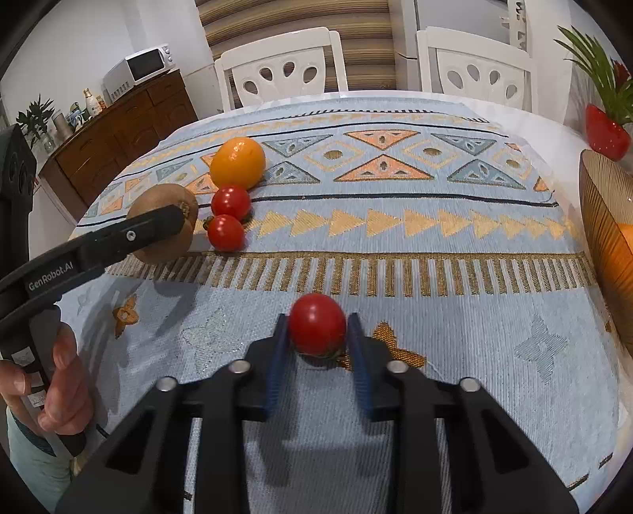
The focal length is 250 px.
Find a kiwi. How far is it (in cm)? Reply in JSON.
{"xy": [161, 195], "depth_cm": 13.5}
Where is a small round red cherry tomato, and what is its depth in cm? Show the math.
Location: (225, 233)
Edge pixels: (226, 214), (226, 251)
Apparent size = 251 - 214 = 37 px
True size: about 2.6 cm
Depth = focal length * true size / apparent size = 250 * 2.6 / 37 = 17.6 cm
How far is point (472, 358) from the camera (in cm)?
10.1
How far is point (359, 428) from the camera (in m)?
0.09
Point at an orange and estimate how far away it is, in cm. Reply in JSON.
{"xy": [238, 163], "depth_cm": 19.3}
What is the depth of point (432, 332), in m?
0.12
